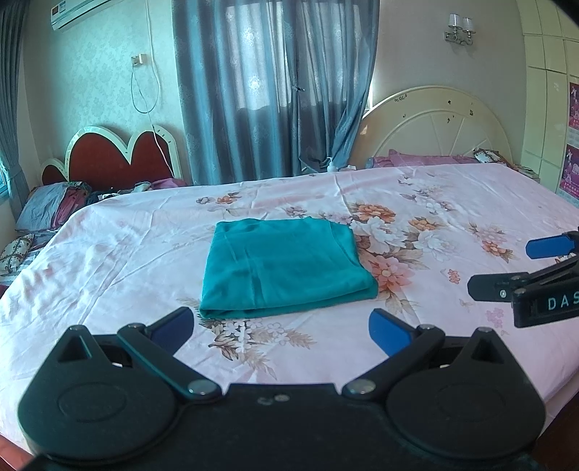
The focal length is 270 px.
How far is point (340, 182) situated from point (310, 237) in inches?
13.73

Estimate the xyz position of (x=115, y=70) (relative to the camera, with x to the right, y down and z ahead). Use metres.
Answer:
(-1.222, -1.280, 1.365)

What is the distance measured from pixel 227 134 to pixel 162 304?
1549 mm

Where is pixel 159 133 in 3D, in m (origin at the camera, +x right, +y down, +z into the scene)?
(-0.865, -0.784, 1.623)

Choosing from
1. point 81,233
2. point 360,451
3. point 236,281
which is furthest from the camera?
point 81,233

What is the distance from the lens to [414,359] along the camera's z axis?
7.2 centimetres

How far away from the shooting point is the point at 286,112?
1.62 m

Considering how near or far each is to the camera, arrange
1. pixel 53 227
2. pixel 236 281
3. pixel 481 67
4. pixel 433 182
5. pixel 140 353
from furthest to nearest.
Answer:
pixel 481 67 > pixel 53 227 > pixel 433 182 > pixel 236 281 > pixel 140 353

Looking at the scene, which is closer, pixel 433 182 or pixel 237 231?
pixel 237 231

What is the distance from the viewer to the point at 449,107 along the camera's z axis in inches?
63.94

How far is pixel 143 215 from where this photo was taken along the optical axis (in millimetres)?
642

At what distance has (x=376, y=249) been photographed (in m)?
0.48

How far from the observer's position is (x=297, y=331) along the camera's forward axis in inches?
13.17

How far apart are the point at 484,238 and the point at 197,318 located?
58.9 cm

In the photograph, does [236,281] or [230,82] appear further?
[230,82]

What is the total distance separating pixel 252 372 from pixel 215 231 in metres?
0.35

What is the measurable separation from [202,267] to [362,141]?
1.69 meters

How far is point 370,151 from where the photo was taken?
1812 mm

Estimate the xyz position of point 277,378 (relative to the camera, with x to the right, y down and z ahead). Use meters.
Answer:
(-0.007, 0.148, 0.278)

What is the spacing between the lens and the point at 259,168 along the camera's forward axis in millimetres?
1836

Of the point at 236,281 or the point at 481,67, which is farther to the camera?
the point at 481,67

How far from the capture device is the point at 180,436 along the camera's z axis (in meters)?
0.04

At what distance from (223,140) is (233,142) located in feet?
0.23
